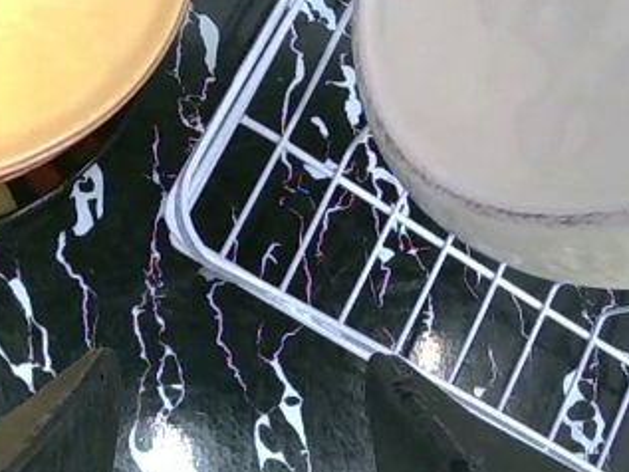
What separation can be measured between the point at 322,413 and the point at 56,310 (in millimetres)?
126

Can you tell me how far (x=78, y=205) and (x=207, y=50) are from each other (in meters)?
0.092

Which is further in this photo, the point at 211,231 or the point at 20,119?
the point at 211,231

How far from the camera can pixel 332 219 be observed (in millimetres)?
362

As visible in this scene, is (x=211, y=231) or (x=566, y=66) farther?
(x=211, y=231)

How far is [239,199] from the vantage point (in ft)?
1.136

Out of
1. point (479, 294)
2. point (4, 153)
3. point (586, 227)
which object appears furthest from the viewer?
point (479, 294)

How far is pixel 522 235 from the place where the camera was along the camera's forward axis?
16.4 centimetres

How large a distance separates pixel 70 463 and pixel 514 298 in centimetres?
32.2

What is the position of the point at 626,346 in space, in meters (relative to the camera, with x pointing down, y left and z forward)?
(0.059, -0.164, 0.419)

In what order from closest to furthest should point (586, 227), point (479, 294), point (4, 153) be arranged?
1. point (586, 227)
2. point (4, 153)
3. point (479, 294)

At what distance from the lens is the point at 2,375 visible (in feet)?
0.981

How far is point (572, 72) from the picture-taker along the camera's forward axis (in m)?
0.165

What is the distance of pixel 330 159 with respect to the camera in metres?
0.366

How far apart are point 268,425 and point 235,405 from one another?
18mm

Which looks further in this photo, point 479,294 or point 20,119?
point 479,294

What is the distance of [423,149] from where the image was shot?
0.642 ft

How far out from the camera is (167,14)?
0.930ft

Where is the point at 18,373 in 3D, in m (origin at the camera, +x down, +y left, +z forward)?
(0.055, 0.119, 0.302)

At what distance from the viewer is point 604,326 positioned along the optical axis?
0.415m

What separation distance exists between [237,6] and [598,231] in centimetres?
25.0

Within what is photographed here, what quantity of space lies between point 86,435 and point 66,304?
0.213 meters

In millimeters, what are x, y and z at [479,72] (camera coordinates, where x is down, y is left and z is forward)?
(-39, -39, 189)
